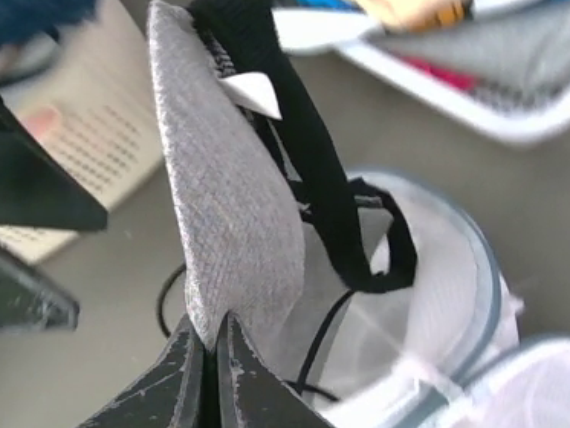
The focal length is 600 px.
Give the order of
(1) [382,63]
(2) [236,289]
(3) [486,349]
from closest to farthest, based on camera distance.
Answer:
(2) [236,289]
(3) [486,349]
(1) [382,63]

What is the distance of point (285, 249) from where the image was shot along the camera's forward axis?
0.537ft

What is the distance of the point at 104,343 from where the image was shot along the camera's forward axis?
0.52 meters

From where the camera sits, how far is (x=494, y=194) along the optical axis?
44.4cm

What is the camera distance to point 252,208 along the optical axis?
15.3 centimetres

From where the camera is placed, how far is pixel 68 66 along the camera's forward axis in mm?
421

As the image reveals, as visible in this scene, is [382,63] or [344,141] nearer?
[382,63]

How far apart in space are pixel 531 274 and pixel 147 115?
0.33 meters

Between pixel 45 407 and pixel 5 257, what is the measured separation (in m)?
0.37

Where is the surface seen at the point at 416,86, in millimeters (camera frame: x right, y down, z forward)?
(79, -78, 379)

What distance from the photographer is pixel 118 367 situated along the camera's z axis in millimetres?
507

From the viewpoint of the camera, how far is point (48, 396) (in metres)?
0.52

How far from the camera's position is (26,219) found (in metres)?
0.30

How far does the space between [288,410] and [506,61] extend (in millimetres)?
397

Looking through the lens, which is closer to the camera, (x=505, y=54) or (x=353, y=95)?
(x=505, y=54)

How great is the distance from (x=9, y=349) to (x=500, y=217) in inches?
18.04

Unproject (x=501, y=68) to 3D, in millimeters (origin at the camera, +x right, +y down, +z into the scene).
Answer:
(148, -100, 431)
